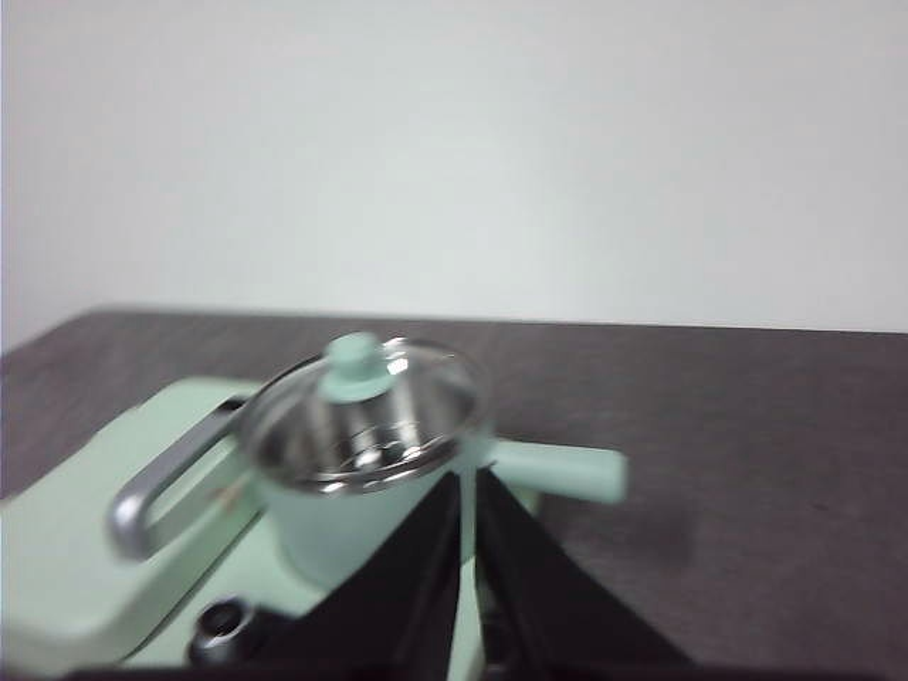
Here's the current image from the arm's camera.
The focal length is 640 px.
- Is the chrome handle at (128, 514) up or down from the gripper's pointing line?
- Down
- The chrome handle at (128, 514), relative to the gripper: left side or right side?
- Left
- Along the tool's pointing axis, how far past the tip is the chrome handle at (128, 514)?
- 21 centimeters
